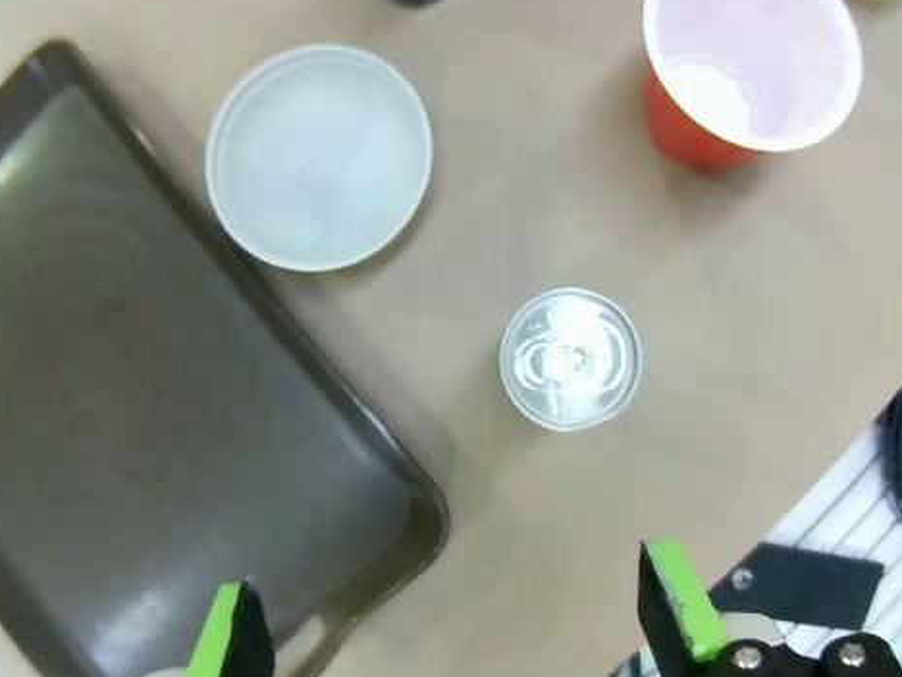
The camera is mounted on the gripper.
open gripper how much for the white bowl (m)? 0.116
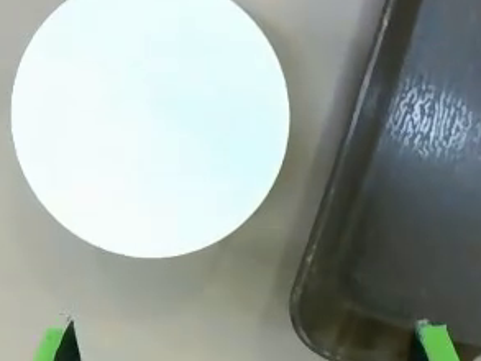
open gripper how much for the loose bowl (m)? 0.113
